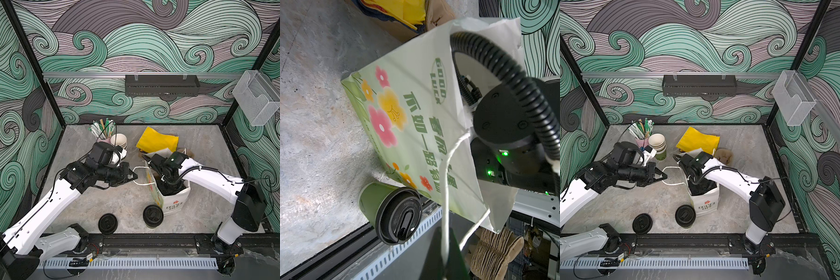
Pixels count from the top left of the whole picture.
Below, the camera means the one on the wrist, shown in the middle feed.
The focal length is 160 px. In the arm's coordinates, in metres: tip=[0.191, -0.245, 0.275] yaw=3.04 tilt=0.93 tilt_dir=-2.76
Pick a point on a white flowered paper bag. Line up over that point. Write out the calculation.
White flowered paper bag: pixel (414, 109)
Where the gripper would land: (321, 165)
Offset right in the image ≈ 0.034 m
Offset up in the image ≈ 0.077 m
Image right, in the arm's axes = (cos(yaw), sin(yaw)) = (cos(3.04), sin(3.04)) = (-0.995, 0.101)
Image up, in the arm's axes = (-sin(yaw), cos(yaw)) = (-0.101, -0.995)
Move = offset right · image right + offset up · image up = 0.034 · (-0.995, 0.101) + 0.077 · (-0.101, -0.995) = (-0.042, -0.073) m
New position = tip + move = (0.191, -0.245) + (-0.042, -0.073) = (0.149, -0.318) m
Distance to move = √((-0.042)² + (-0.073)²) = 0.084 m
Already lined up (within 0.02 m)? 0.084 ≥ 0.02, so no
